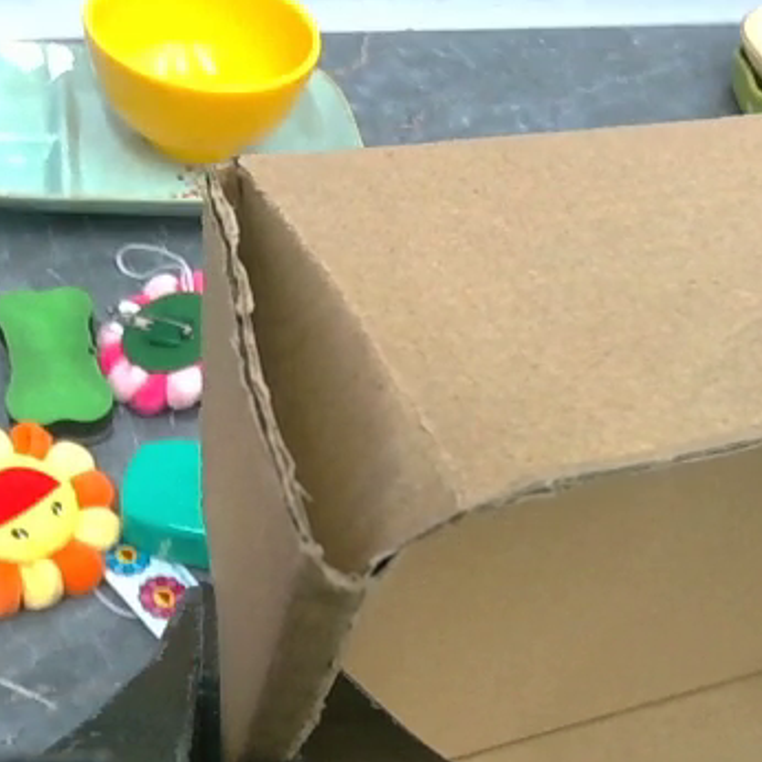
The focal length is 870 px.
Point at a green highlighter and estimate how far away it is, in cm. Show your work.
Position in the image: (161, 492)
Opposite edges: (156, 440), (166, 559)
Span in pixels = √((166 − 156)² + (559 − 440)²) = 119 px
Real span ≈ 4.3 cm
Depth = focal length × real span / span in pixels = 870 × 4.3 / 119 = 31.4 cm
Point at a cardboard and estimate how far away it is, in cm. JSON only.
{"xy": [578, 415], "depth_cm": 6.9}
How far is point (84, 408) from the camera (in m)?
0.320
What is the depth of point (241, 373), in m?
0.085
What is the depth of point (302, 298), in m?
0.085
